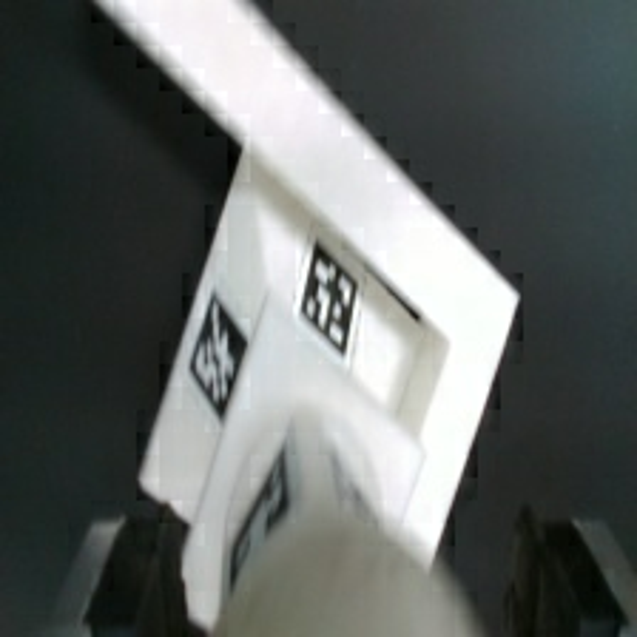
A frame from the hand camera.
Between point 590,103 and point 200,81, the more distant from the lens is point 590,103.
The depth of point 490,339 is 17.6 cm.
Given point 573,311 and point 376,29, the farther one from the lens is point 573,311.
From where the picture was taken, point 237,311 is about 16.9 cm away.
In this image, the depth of point 436,109 is roughly 18.9 cm.
